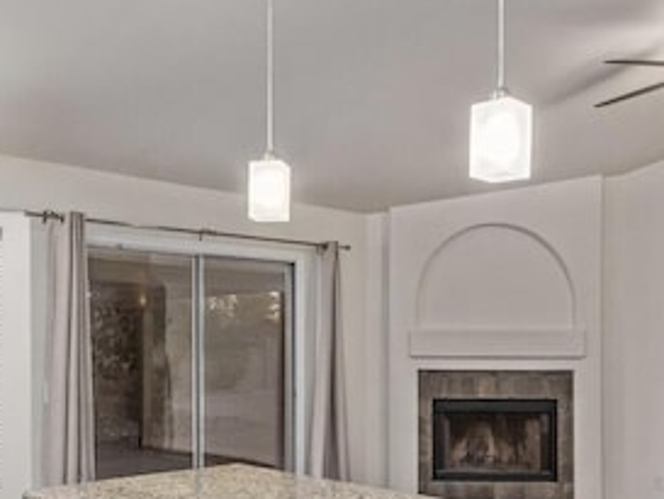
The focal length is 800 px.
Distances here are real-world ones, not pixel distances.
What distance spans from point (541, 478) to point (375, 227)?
8.05ft

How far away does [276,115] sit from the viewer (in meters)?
4.43

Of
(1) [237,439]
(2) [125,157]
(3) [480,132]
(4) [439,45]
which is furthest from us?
(1) [237,439]

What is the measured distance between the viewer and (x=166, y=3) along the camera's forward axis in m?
3.08

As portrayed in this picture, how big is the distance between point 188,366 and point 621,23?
139 inches

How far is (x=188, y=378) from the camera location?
18.9 ft

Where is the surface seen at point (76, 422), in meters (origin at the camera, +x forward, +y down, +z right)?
(4.65, 1.04, -1.54)

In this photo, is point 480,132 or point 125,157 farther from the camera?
point 125,157

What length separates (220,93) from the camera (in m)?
4.03

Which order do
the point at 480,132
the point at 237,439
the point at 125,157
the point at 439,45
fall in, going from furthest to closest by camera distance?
the point at 237,439 > the point at 125,157 > the point at 439,45 > the point at 480,132

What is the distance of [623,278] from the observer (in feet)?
21.3

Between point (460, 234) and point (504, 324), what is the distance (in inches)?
31.7

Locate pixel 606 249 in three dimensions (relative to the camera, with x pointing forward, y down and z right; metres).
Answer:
(6.49, 0.03, 2.13)

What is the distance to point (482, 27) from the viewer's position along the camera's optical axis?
3637 millimetres

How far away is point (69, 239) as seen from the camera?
4814mm

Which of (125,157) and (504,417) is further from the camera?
(504,417)

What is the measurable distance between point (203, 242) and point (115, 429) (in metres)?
1.48

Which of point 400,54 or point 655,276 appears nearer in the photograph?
point 400,54

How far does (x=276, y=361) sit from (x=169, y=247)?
4.73 ft

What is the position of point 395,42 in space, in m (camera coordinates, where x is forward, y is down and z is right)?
(3.70, -0.89, 0.27)

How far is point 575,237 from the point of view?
6.32 metres

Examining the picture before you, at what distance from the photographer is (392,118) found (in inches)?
184

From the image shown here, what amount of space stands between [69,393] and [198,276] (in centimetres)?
145
